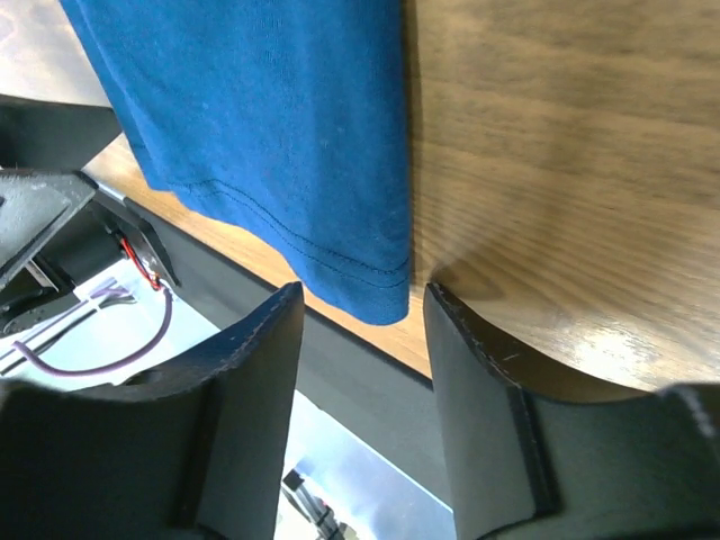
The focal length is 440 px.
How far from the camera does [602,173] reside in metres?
0.089

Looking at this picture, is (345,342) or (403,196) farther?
(345,342)

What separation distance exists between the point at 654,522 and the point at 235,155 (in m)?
0.166

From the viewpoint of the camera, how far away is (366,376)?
0.235 meters

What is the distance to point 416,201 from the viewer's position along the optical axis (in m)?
0.133

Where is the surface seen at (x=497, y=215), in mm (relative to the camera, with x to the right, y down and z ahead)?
(35, -15, 115)

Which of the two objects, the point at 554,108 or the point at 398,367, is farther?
the point at 398,367

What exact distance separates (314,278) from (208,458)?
0.373ft

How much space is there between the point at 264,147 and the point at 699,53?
122 mm

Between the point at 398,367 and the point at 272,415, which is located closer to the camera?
the point at 272,415

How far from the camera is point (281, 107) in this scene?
130 mm

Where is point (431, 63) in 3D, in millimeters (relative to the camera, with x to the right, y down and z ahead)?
(15, -48, 99)

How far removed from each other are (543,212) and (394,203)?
0.043 metres

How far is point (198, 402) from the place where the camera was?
0.067 meters

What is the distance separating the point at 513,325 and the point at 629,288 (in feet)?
0.137

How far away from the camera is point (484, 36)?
0.285 feet

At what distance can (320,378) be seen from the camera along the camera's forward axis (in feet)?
0.944

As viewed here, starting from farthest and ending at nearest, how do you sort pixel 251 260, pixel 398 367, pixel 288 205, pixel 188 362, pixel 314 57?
pixel 251 260
pixel 398 367
pixel 288 205
pixel 314 57
pixel 188 362

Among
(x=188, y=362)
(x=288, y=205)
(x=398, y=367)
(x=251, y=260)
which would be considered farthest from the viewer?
(x=251, y=260)

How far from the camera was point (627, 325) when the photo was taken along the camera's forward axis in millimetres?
109

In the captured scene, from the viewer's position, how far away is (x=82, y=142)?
25.4 cm

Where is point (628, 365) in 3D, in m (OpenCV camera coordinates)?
(0.072, 0.025, 0.116)

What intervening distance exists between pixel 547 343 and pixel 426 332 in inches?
1.50
